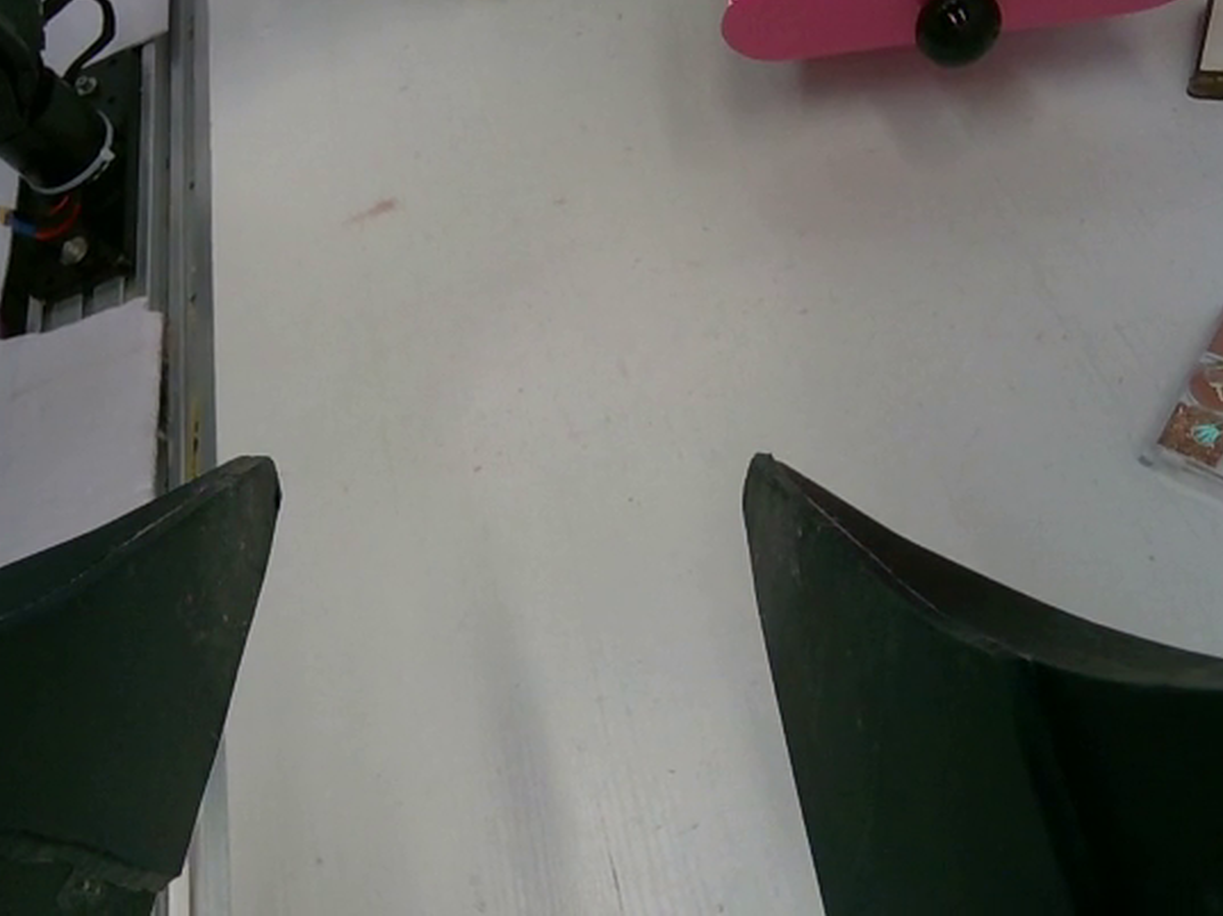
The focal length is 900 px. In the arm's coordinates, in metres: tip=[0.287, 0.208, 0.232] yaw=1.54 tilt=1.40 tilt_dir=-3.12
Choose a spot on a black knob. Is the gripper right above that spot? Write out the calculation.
Black knob: pixel (959, 26)
Going straight down, the gripper lands at: (691, 699)
Error right in the image ≈ 0.129 m
Error up in the image ≈ 0.225 m
Image right, in the arm's axes = (cos(yaw), sin(yaw)) = (cos(1.54), sin(1.54)) = (0.031, 1.000)
Image up, in the arm's axes = (-sin(yaw), cos(yaw)) = (-1.000, 0.031)
Move = error right · image right + error up · image up = 0.129 · (0.031, 1.000) + 0.225 · (-1.000, 0.031) = (-0.221, 0.136) m
Target = tip + move = (0.287, 0.208) + (-0.221, 0.136) = (0.066, 0.344) m
Length of the move = √((-0.221)² + 0.136²) = 0.259 m
Lined up (within 0.02 m)? 0.259 ≥ 0.02, so no
